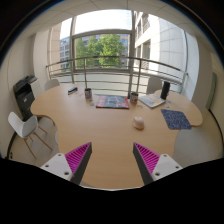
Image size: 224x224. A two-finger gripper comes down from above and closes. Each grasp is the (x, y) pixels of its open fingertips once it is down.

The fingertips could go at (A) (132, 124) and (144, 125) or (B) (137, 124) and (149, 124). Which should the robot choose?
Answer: A

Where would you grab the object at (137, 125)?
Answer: [[132, 123], [144, 124]]

